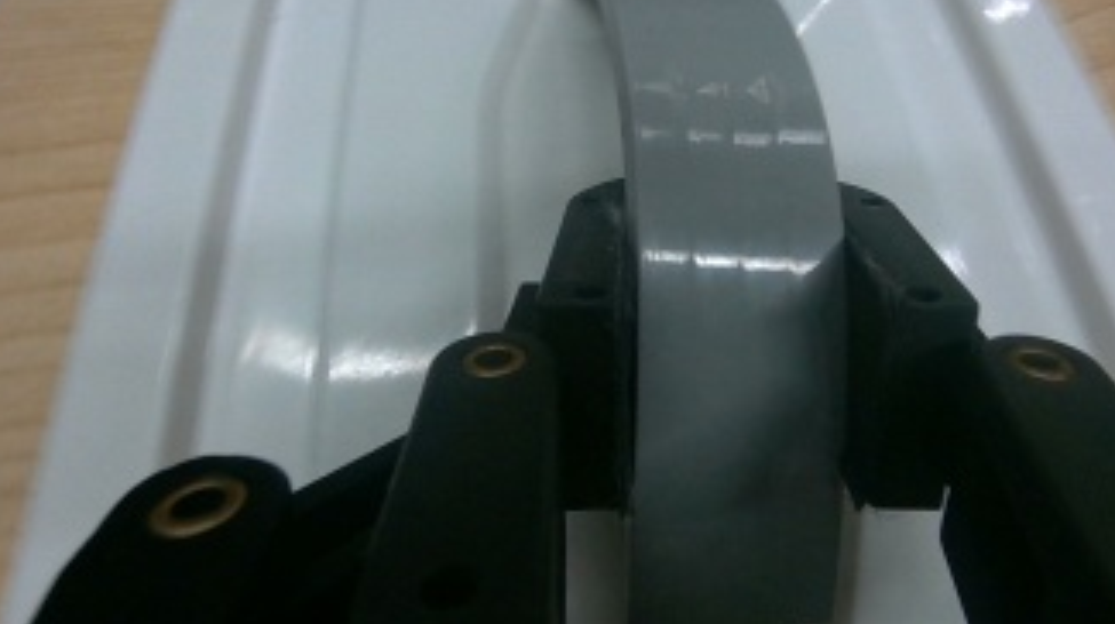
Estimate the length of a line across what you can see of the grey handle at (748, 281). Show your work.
True size ≈ 2.3 cm
Edges: (636, 292), (837, 273)
Size in the image = √((837 - 636)² + (292 - 273)²) = 202 px
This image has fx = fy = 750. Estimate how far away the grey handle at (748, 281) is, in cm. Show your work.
Distance from the camera = focal length · true size / size in the image = 750 · 2.3 / 202 = 8.5 cm
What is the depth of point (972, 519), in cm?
6.9
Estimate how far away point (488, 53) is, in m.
0.155
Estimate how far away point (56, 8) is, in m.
0.162
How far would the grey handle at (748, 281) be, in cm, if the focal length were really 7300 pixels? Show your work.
Distance from the camera = focal length · true size / size in the image = 7300 · 2.3 / 202 = 83.1 cm
